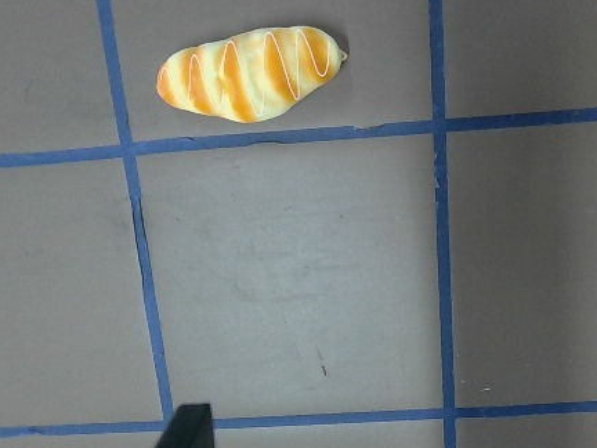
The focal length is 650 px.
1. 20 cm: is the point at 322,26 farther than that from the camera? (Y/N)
Y.
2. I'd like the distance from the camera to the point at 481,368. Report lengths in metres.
Roughly 0.516 m.
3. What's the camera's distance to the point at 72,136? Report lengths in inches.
Roughly 20.5 in.
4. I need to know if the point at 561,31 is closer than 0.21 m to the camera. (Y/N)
N.
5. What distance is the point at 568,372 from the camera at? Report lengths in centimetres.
Roughly 50.6 cm.
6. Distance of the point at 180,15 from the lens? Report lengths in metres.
Roughly 0.488 m.
